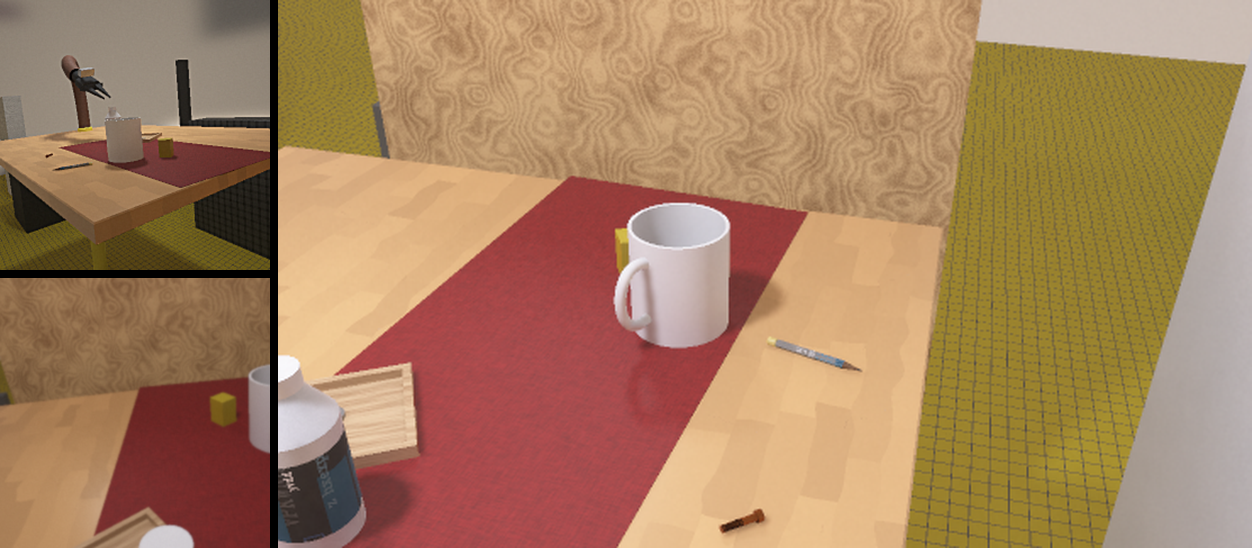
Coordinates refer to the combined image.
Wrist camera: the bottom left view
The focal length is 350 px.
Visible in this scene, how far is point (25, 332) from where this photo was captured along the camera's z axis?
0.969 meters

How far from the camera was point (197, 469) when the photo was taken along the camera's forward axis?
1.535ft

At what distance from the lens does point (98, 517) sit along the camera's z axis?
0.416 metres

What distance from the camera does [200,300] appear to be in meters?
0.898

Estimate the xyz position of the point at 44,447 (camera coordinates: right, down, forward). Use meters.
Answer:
(-0.153, 0.059, 0.600)

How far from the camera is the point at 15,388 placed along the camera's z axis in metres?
1.044

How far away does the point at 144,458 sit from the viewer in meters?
0.517

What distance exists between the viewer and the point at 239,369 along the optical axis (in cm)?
97.1

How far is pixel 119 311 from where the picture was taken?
3.036 feet

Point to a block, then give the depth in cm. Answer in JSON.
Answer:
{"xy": [223, 408], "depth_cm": 55.1}
